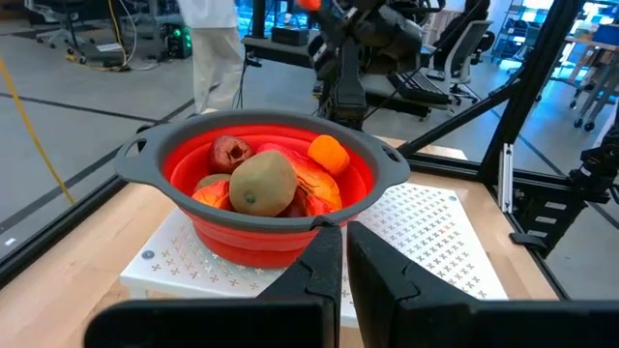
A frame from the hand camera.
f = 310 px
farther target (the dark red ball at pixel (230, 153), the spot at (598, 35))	spot at (598, 35)
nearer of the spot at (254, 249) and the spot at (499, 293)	spot at (254, 249)
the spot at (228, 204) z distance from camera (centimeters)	23.4
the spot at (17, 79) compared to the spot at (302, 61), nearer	spot at (302, 61)
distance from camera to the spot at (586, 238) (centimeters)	214.9
